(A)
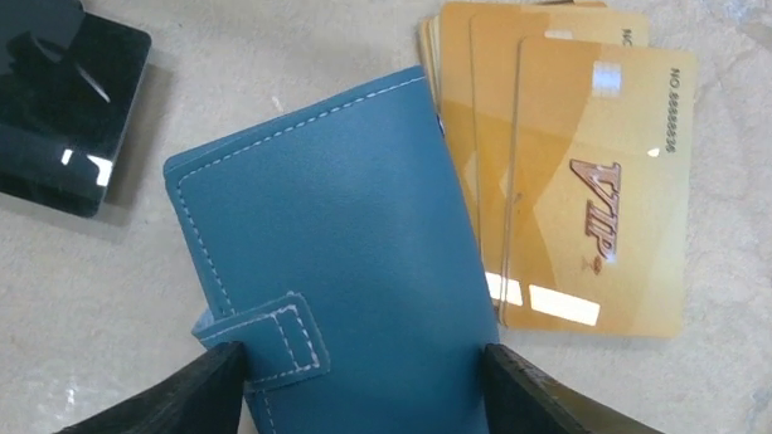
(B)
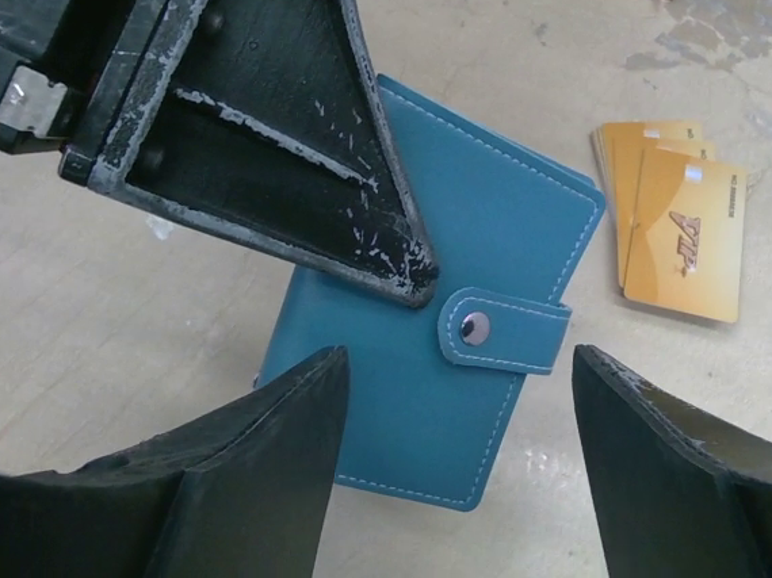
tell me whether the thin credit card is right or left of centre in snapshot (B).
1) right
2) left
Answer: 1
